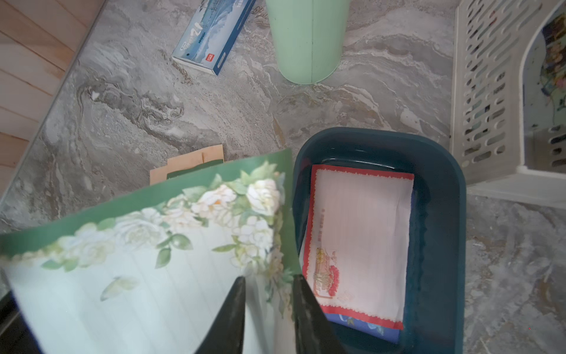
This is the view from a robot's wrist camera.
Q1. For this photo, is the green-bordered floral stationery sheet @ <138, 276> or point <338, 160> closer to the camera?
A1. The green-bordered floral stationery sheet @ <138, 276> is nearer.

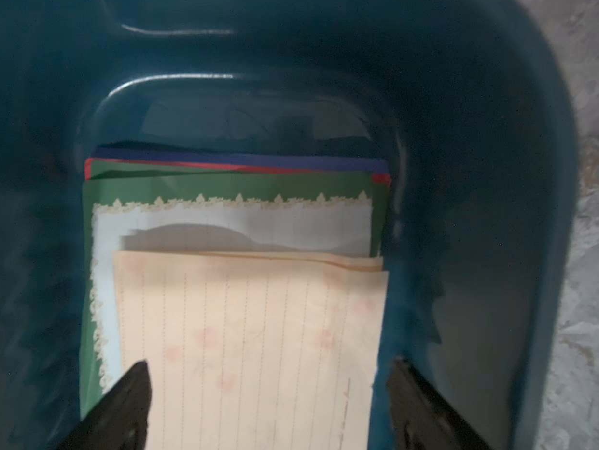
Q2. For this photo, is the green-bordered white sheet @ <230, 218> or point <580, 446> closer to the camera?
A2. The green-bordered white sheet @ <230, 218> is nearer.

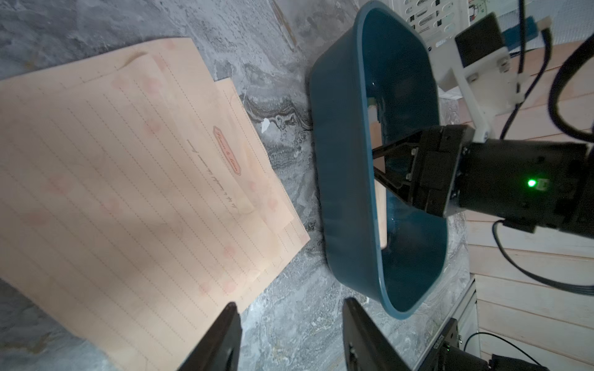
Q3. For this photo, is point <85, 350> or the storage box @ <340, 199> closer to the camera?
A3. Point <85, 350> is nearer.

